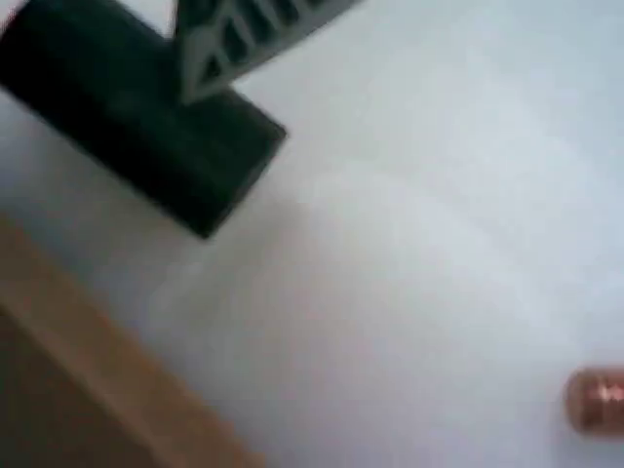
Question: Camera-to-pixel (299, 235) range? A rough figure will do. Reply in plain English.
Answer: The range from the camera to pixel (299, 235) is 15 centimetres.

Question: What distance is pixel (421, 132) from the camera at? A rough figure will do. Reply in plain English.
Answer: Along the camera's viewing axis, pixel (421, 132) is 15 centimetres out.

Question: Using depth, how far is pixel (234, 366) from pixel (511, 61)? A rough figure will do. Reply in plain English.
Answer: A string stretched from pixel (234, 366) to pixel (511, 61) would measure 14 centimetres.

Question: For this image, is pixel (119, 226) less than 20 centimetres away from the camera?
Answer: Yes.

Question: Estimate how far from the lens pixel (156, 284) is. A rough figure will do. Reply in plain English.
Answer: The camera is separated from pixel (156, 284) by 15 centimetres.

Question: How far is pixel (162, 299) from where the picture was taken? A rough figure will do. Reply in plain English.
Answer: Pixel (162, 299) lies at roughly 15 centimetres from the camera.

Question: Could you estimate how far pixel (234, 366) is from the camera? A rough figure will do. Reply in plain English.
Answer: The camera sees pixel (234, 366) at a depth of 15 centimetres.

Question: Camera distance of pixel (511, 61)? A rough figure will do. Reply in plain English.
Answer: From the lens, pixel (511, 61) is about 15 centimetres away.

